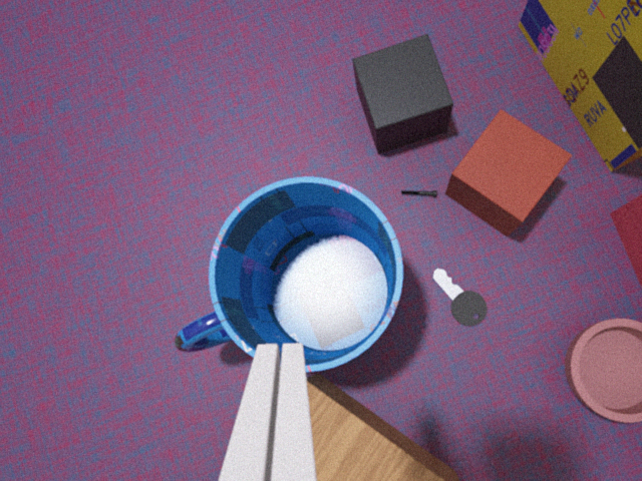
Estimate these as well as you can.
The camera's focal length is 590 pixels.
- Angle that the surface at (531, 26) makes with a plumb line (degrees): 0
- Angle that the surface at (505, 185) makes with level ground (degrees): 0
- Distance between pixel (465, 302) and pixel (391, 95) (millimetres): 138
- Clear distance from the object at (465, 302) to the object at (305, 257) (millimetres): 28
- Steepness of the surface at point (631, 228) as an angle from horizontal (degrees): 90
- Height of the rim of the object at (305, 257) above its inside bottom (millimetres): 106
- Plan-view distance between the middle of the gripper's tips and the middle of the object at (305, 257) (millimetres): 44
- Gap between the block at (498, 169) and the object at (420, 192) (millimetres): 5
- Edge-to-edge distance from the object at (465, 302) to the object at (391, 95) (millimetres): 87
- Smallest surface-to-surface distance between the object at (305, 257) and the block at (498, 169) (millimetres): 57
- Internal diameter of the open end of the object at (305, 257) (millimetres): 88
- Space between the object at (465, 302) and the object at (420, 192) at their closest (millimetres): 48
